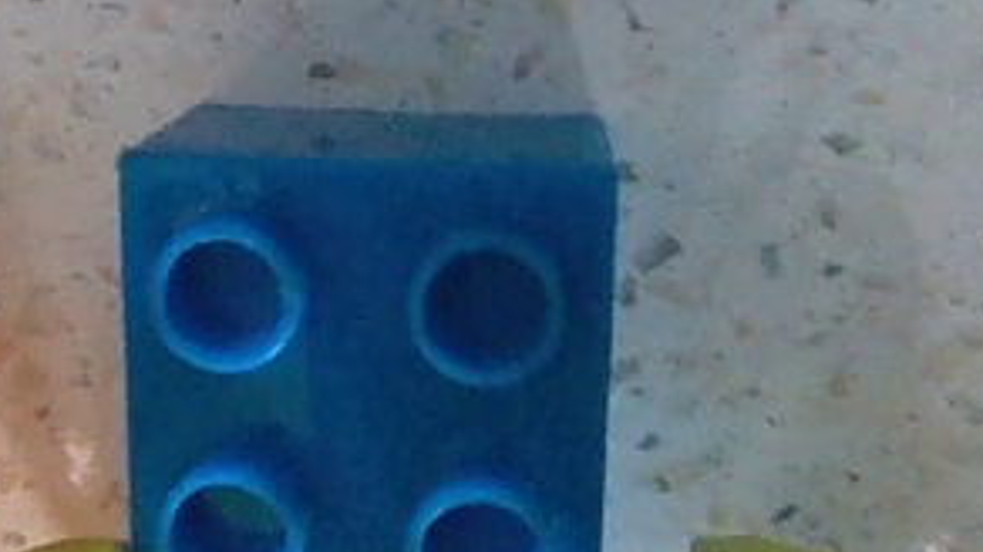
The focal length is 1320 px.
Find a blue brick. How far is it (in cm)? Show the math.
Location: (365, 297)
Edges: (132, 509), (600, 509)
Apparent size = 600 - 132 = 468 px
Actual size ~ 3.1 cm
Depth = focal length * actual size / apparent size = 1320 * 3.1 / 468 = 8.7 cm
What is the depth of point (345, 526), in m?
0.09
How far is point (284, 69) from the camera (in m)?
0.10
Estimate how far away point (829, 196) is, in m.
0.10
